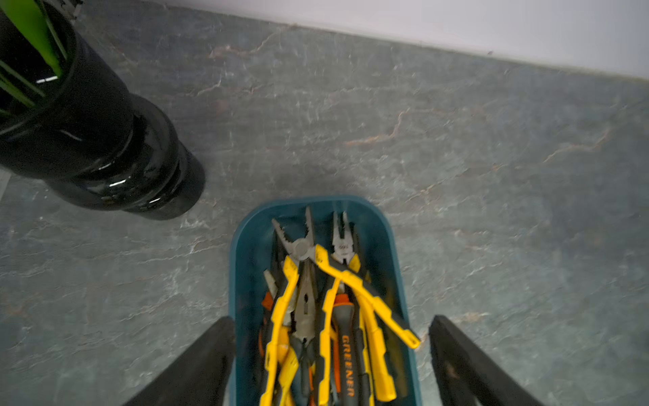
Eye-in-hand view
Is the gripper more to the left than the box at column 241, row 267 is? True or false?
false
What's the straight-line gap from fingertip to the pliers at column 329, row 309, in cm? No need to be exact.
13cm
